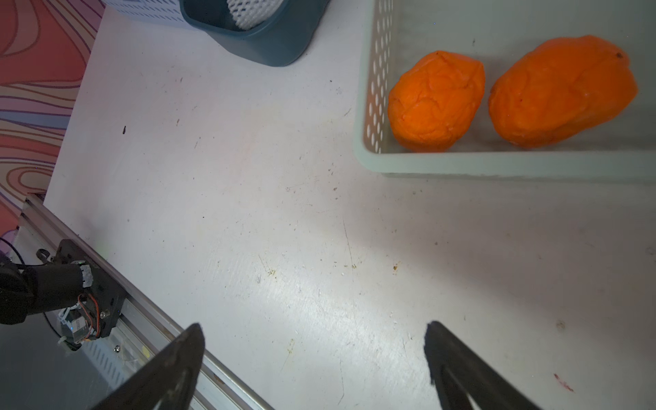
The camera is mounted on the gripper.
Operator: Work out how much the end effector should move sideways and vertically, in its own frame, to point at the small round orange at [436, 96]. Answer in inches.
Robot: 3.2 to the right, 3.1 up
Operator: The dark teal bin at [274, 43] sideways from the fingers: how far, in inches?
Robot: 1.8 to the left
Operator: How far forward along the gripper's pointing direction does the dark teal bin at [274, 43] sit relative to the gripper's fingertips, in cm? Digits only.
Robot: 22.1
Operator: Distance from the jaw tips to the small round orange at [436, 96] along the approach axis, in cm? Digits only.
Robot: 11.2
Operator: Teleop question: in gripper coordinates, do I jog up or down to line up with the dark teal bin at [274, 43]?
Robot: up
